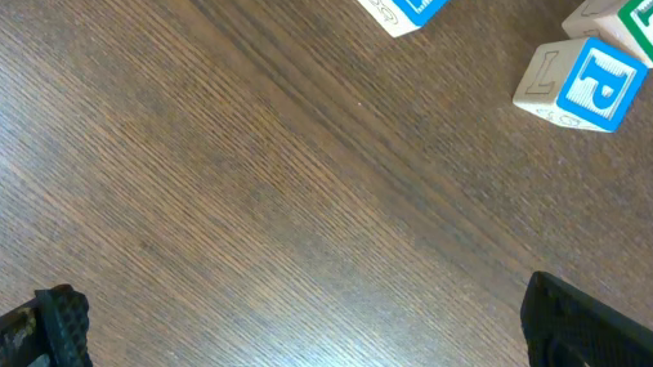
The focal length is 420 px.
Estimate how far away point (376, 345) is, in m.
0.213
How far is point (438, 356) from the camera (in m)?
0.216
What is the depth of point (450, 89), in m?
0.194
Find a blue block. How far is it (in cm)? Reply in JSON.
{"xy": [607, 75], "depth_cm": 16.6}
